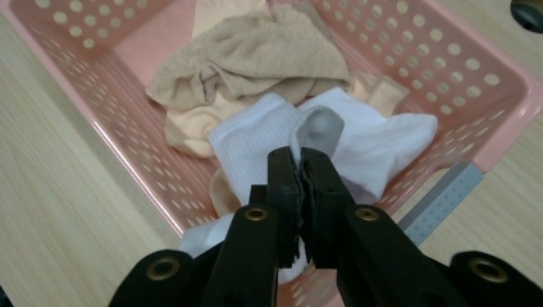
> Which is nearest the camera out of point (365, 49) and point (379, 142)? Reply in plain English.
Closer: point (379, 142)
> How much distance lies between point (31, 280) and point (94, 280), point to point? Reply in plain English.
It's about 2.0 inches.
> At what distance from the camera does point (94, 280) appear? Reply in plain English.
Depth: 8.8 inches.
